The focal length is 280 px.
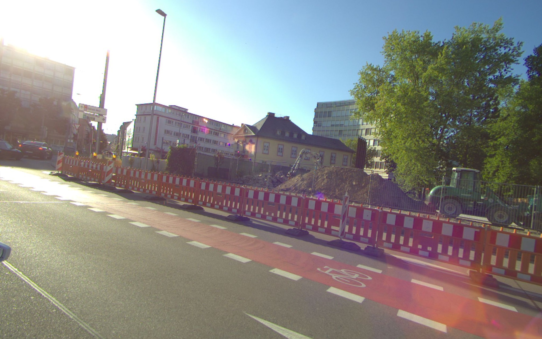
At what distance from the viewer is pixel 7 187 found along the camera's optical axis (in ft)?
31.5

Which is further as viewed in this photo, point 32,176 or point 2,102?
point 2,102

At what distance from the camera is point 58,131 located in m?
59.3

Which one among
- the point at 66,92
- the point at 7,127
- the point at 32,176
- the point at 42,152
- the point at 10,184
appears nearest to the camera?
the point at 10,184

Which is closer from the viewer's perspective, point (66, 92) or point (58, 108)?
point (58, 108)

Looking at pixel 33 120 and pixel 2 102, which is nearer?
pixel 2 102

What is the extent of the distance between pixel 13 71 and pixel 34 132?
12.4 metres

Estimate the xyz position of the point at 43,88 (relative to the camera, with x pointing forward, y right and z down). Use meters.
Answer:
(62.29, -51.22, -19.06)

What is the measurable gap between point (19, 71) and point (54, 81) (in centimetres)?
587

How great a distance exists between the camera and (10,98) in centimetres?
5393

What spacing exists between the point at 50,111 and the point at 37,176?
192ft

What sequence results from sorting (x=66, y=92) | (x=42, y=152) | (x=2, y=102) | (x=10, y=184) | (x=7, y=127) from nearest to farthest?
(x=10, y=184)
(x=42, y=152)
(x=2, y=102)
(x=7, y=127)
(x=66, y=92)

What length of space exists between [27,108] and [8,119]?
14.5 metres

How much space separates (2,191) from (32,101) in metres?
70.3

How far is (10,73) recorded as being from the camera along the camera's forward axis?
190ft

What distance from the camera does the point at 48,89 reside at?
63.1 m

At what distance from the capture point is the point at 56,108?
6431 centimetres

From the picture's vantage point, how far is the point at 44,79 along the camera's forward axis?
62.3 m

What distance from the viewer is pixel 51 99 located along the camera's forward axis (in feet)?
197

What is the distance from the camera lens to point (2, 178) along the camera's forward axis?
11689mm

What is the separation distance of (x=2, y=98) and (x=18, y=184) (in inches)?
2361

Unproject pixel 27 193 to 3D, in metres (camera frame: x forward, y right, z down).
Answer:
(8.70, -7.66, 0.50)

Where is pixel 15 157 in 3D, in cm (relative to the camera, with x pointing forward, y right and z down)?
(2290, -2107, -156)
